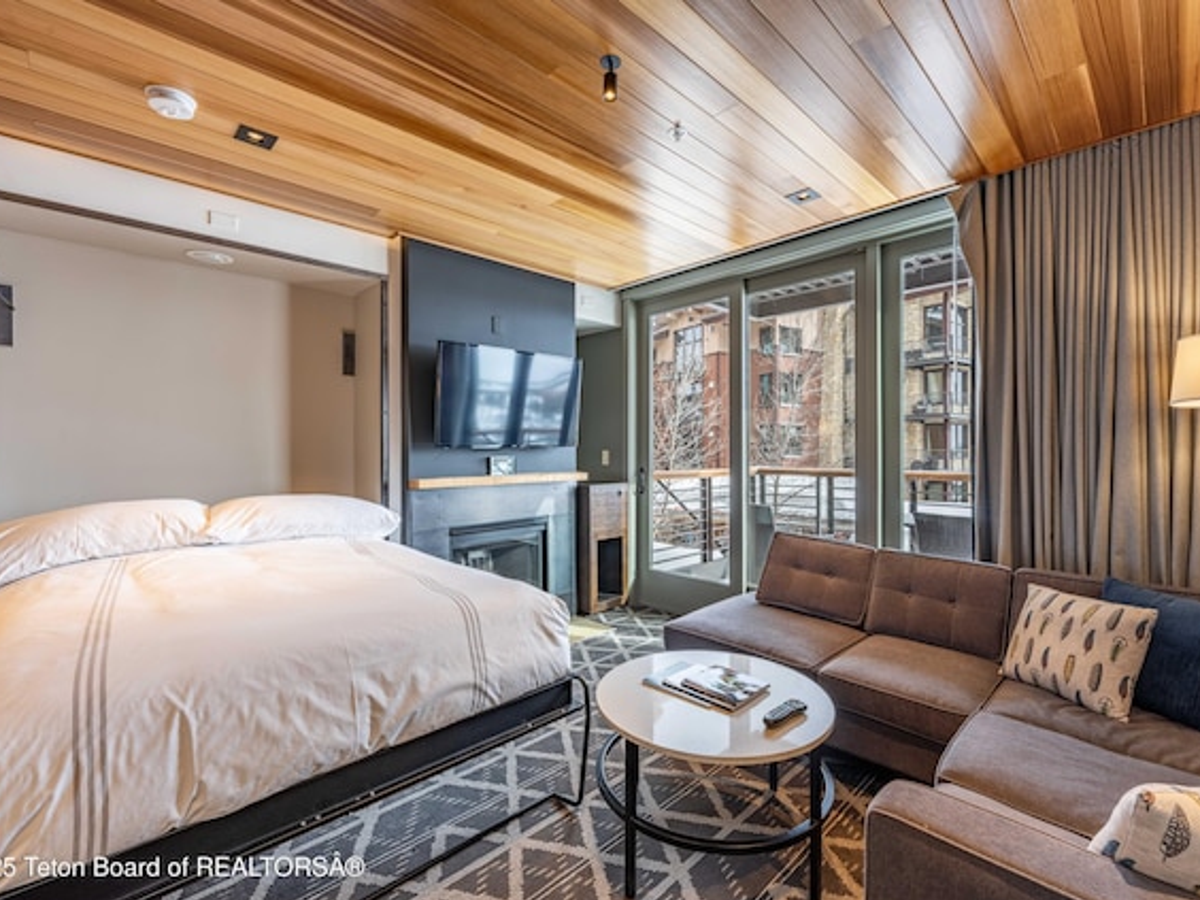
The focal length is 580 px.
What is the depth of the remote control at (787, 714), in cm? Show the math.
Edges: (763, 723), (805, 702)
Real size across the line of sight ≈ 14.2 cm
Apparent size = √((805 − 763)² + (723 − 702)²) = 47 px
Depth = focal length × real size ÷ apparent size = 580 × 14.2 ÷ 47 = 175.2 cm
